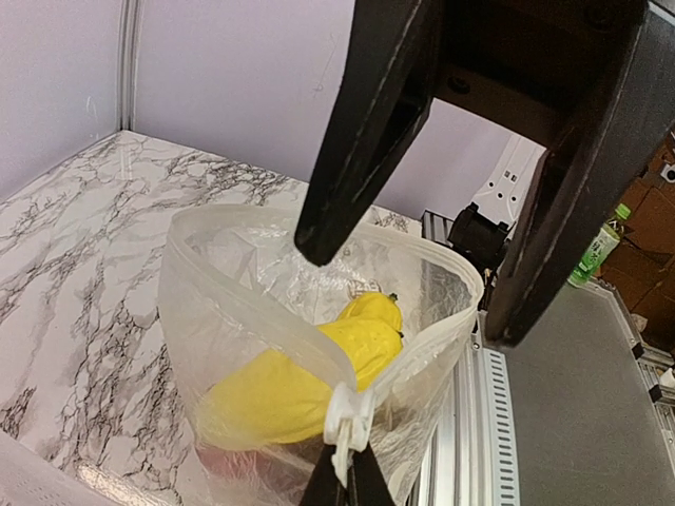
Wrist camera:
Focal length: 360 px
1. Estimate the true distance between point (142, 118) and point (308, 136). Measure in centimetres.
41.2cm
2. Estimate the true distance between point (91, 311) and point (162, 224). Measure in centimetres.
18.7cm
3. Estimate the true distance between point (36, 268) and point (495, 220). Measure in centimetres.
60.4cm
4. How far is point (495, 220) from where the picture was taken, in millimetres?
424mm
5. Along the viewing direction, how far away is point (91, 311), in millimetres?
337mm
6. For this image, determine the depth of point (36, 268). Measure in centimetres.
34.7cm
